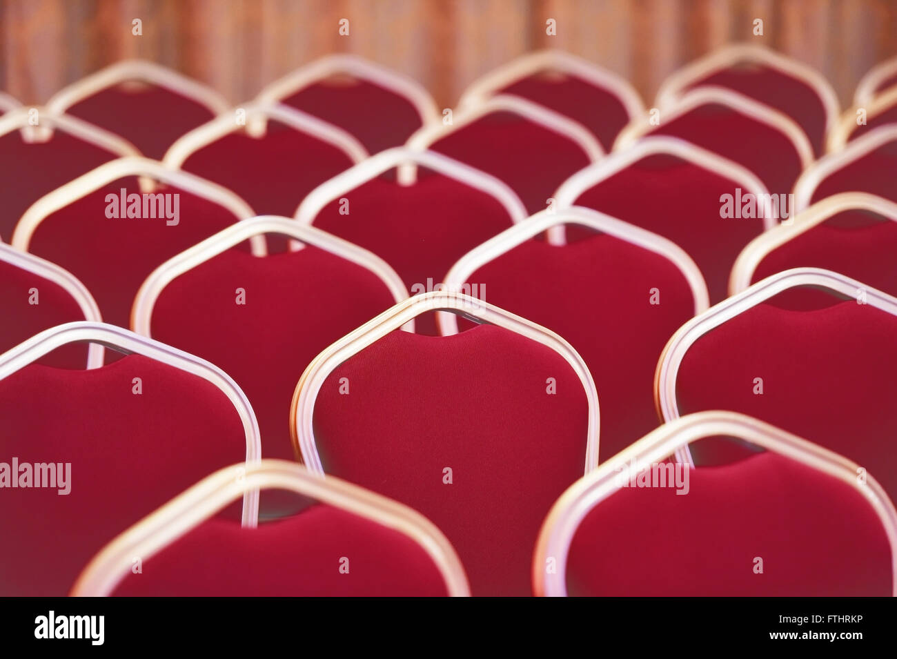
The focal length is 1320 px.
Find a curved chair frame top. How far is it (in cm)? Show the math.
Pixel: (257, 482)
Edges: (87, 565), (424, 517)
Apparent size = sqrt((424 - 87)^2 + (565 - 517)^2) = 340 px
Physical size: about 35.6 cm
Depth = focal length * physical size / apparent size = 1320 * 35.6 / 340 = 138.2 cm
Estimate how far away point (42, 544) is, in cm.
165.3
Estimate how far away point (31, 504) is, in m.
1.65
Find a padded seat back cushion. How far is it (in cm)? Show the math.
Pixel: (290, 559)
Edges: (126, 575), (430, 559)
Apparent size = sqrt((430 - 126)^2 + (575 - 559)^2) = 304 px
Physical size: about 31.9 cm
Depth = focal length * physical size / apparent size = 1320 * 31.9 / 304 = 138.5 cm
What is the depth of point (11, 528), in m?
1.67
